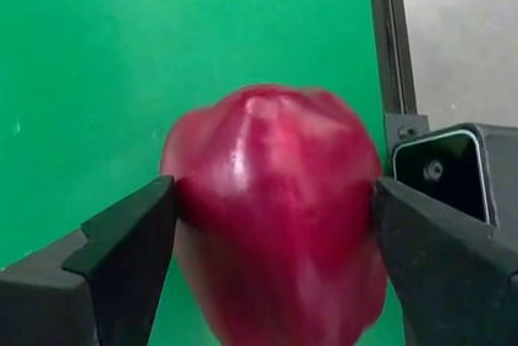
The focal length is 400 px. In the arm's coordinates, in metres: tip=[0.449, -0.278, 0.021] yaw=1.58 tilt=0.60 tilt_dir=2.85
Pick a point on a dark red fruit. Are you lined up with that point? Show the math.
Dark red fruit: at (275, 206)
Spot straight below the gripper: (278, 199)
Offset right in the image ≈ -0.005 m
Offset up in the image ≈ -0.003 m
Image right, in the arm's axes = (cos(yaw), sin(yaw)) = (cos(1.58), sin(1.58)) = (-0.009, 1.000)
Image up, in the arm's axes = (-sin(yaw), cos(yaw)) = (-1.000, -0.009)
Move = offset right · image right + offset up · image up = -0.005 · (-0.009, 1.000) + (-0.003) · (-1.000, -0.009) = (0.003, -0.005) m
New position = tip + move = (0.449, -0.278) + (0.003, -0.005) = (0.452, -0.283) m
Distance to move = √(0.003² + (-0.005)²) = 0.006 m
Lined up (within 0.02 m)? 0.006 < 0.02, so yes
